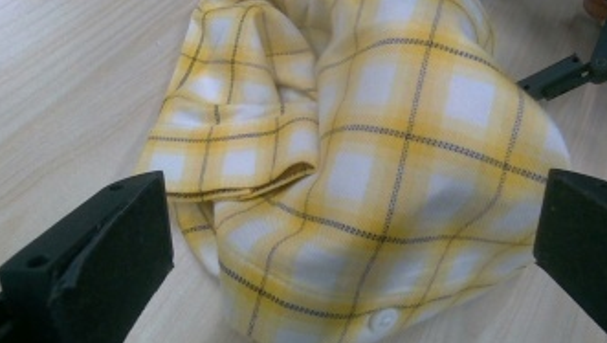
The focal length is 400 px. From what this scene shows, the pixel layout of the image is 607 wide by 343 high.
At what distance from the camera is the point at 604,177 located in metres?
0.23

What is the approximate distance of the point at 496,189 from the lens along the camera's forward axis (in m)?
0.11

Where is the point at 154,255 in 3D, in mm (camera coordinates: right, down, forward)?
(-32, 18, 86)

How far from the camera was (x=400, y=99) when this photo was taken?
11.5 cm

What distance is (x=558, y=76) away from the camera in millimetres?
210

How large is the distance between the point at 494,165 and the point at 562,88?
0.478 feet

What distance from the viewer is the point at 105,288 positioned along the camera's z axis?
0.226 feet

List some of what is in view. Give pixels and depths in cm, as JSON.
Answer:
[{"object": "cloth", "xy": [356, 149], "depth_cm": 11.7}]

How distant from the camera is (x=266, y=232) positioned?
5.08 inches

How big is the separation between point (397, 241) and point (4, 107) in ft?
0.61

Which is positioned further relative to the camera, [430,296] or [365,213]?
[430,296]

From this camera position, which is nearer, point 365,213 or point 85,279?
point 85,279

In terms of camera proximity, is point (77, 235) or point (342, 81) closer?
point (77, 235)

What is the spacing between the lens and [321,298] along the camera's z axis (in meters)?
0.12

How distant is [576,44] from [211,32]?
10.08 inches

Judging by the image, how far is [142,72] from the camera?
8.05 inches

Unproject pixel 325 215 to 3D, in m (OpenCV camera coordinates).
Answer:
(0.007, 0.013, 0.119)

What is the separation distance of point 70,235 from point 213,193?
8.9 centimetres
